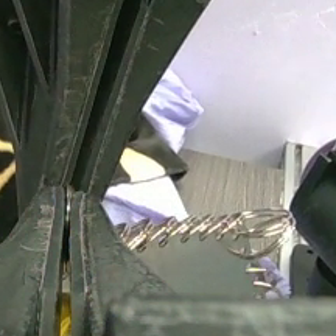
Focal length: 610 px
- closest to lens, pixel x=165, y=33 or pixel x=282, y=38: Pixel x=165, y=33
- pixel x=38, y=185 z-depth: 159 millimeters
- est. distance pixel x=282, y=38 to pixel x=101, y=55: 601 millimeters
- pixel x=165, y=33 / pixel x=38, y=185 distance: 53 millimeters
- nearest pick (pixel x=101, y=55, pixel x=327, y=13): Pixel x=101, y=55
